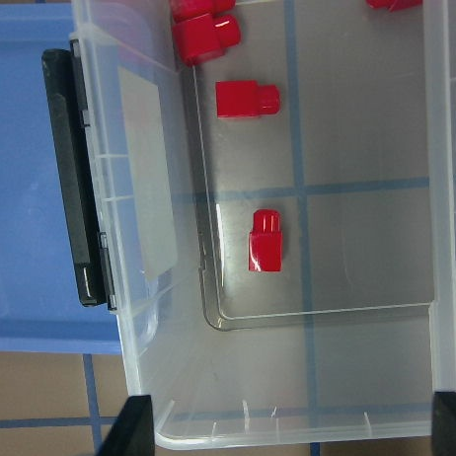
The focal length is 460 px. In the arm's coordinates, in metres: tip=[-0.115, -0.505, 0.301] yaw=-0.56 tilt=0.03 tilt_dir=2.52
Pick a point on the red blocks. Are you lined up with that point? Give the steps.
Red blocks: pixel (266, 240)
Spot straight below the gripper: (279, 267)
Error right in the image ≈ -0.011 m
Error up in the image ≈ 0.026 m
Image right, in the arm's axes = (cos(yaw), sin(yaw)) = (cos(-0.56), sin(-0.56)) = (0.847, -0.531)
Image up, in the arm's axes = (-sin(yaw), cos(yaw)) = (0.531, 0.847)
Move = error right × image right + error up × image up = -0.011 × (0.847, -0.531) + 0.026 × (0.531, 0.847) = (0.004, 0.028) m
Goal = tip + move = (-0.115, -0.505) + (0.004, 0.028) = (-0.111, -0.477) m
Length of the move = √(0.004² + 0.028²) = 0.028 m
Lined up (within 0.02 m)? 0.028 ≥ 0.02, so no
